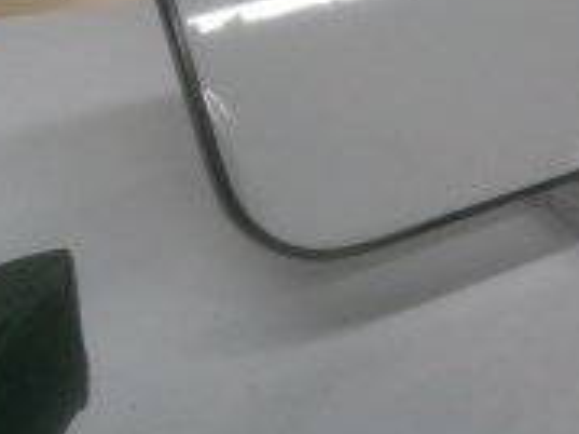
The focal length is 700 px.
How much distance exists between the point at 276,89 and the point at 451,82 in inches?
2.17

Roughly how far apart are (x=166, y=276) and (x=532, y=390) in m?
0.120

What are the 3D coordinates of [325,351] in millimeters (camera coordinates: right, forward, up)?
(11, 208, -40)

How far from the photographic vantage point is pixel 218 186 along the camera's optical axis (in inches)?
7.63

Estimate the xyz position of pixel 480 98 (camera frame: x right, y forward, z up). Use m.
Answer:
(0.059, 0.215, 0.037)

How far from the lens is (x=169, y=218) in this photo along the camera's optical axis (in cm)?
25.8

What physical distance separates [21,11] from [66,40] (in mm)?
107

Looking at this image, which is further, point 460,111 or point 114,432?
point 460,111

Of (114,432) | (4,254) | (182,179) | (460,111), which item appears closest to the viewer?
(114,432)

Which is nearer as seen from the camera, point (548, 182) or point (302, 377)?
point (302, 377)

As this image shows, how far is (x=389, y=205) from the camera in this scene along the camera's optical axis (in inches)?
8.10

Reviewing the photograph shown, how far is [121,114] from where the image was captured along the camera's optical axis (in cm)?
31.3

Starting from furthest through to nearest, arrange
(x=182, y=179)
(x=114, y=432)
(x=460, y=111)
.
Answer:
(x=182, y=179) → (x=460, y=111) → (x=114, y=432)

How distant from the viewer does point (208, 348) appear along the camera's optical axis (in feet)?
0.693

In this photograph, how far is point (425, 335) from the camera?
21.1cm

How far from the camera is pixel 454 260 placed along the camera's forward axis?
236mm

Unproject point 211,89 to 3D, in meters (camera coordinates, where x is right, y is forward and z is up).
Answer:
(-0.021, 0.194, 0.035)

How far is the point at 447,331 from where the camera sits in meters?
0.212

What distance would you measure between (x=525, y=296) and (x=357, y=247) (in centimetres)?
6.1

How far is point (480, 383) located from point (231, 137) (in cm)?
9.9

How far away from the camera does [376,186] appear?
0.205m

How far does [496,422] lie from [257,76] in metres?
0.116

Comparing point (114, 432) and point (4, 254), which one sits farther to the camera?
point (4, 254)
